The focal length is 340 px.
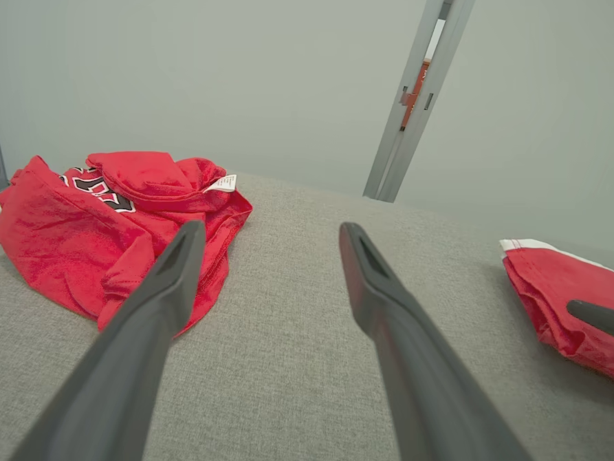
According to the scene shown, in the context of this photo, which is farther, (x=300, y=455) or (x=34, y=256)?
(x=34, y=256)

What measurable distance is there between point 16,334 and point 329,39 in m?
0.694

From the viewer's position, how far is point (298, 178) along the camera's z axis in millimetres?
816

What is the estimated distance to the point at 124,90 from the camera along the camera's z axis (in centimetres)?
70.7

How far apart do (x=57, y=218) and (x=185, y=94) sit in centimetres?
57.2

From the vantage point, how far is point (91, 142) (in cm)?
76.8

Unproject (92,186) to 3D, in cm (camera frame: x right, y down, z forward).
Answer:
(-20.3, -4.2, 29.1)

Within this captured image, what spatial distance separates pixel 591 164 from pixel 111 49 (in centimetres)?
108.1

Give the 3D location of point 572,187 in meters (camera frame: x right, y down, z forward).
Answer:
(0.593, -0.098, 0.815)

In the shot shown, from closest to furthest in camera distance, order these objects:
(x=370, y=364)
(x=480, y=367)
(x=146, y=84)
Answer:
(x=370, y=364), (x=480, y=367), (x=146, y=84)

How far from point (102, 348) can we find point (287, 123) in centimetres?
74.0

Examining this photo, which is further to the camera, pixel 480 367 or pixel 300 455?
pixel 480 367

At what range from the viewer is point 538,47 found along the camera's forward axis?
0.669m

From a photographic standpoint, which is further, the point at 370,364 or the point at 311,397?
the point at 370,364

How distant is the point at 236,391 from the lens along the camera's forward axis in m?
0.211

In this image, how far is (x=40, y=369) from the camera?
187 mm

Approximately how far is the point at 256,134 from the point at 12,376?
0.665 metres

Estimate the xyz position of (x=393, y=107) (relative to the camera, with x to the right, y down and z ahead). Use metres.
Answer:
(0.184, -0.265, 0.735)

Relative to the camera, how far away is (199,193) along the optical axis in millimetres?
307

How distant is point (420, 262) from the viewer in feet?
1.224

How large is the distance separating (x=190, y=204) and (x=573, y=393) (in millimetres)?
341

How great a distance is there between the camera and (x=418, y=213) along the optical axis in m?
0.499

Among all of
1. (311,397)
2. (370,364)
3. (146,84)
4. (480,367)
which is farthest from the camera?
(146,84)
